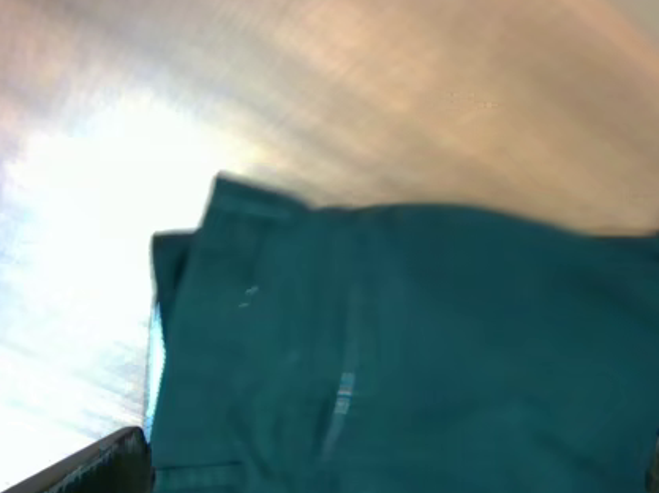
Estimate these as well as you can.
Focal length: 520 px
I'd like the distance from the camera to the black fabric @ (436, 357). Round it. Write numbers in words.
Thirty-six centimetres

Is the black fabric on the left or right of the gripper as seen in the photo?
Right

